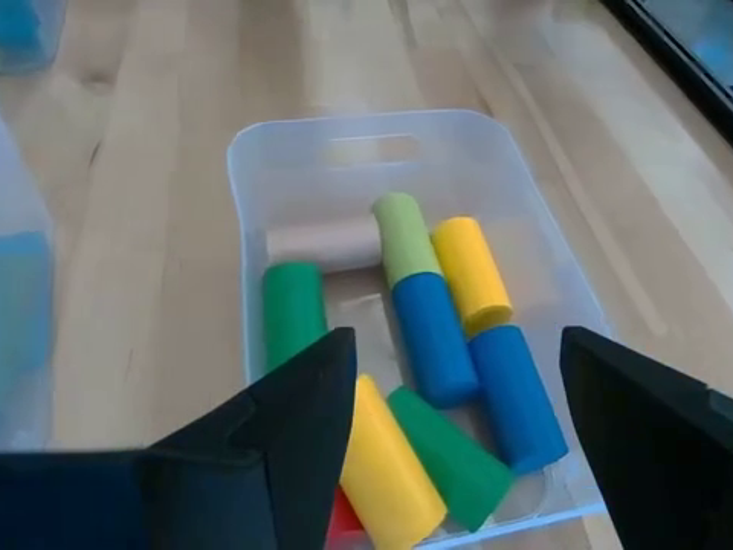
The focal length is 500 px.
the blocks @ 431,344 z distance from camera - 23.1 centimeters
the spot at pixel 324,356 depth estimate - 9.0 centimeters
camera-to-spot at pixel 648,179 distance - 35.3 centimeters
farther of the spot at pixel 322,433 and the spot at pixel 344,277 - the spot at pixel 344,277
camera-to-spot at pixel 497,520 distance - 21.2 centimeters
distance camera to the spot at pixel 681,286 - 29.4 centimeters
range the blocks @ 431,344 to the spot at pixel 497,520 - 8.2 centimeters
